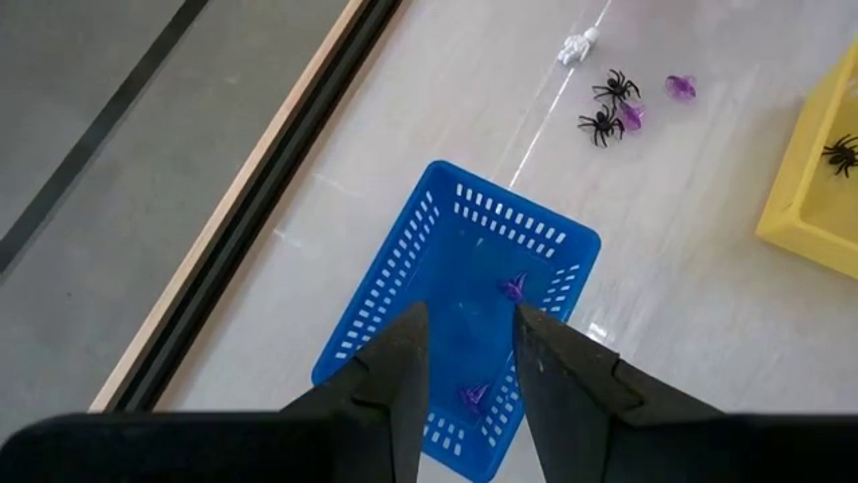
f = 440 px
Out of the blue basket located at column 472, row 236 and the small purple trinket located at column 680, row 89, the one positioned closer to the gripper's fingertips is the blue basket.
Carrying the black spider located at column 606, row 121 to the blue basket located at column 472, row 236 means a horizontal move to the left in the frame.
Left/right direction to push the yellow basket located at column 818, row 200 to the small purple trinket located at column 680, row 89: left.
Sliding the small purple trinket located at column 680, row 89 over to the yellow basket located at column 818, row 200 would move it in the image in this vertical direction: down.
The way the blue basket located at column 472, row 236 must go, vertically in the frame, to land at the black spider located at column 606, row 121 is up.
